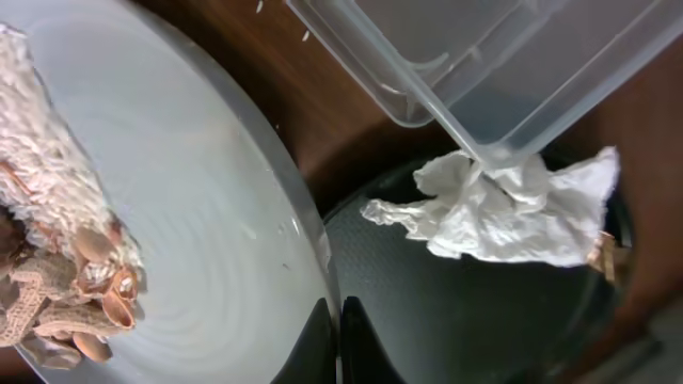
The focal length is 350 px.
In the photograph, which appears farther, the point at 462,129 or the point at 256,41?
the point at 256,41

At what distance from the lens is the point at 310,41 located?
214mm

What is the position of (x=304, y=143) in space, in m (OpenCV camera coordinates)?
(-0.026, -0.035, 0.242)

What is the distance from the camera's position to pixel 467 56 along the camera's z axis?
0.231 metres

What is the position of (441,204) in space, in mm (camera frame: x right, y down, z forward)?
(73, 8, 256)

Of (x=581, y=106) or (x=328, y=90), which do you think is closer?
(x=581, y=106)

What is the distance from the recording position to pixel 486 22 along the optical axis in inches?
8.80

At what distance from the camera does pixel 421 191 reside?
0.263 metres

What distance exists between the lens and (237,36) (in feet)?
0.674

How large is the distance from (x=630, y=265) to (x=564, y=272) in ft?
0.278

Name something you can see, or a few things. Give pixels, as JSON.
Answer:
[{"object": "plate", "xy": [215, 203]}]

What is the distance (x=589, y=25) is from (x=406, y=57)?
98 millimetres

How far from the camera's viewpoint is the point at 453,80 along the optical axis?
9.25 inches

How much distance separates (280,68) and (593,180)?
0.255m

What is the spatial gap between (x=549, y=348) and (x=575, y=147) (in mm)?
248

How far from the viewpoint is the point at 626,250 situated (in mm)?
333

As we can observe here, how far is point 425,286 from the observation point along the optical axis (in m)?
0.317

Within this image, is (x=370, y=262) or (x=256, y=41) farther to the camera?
(x=370, y=262)
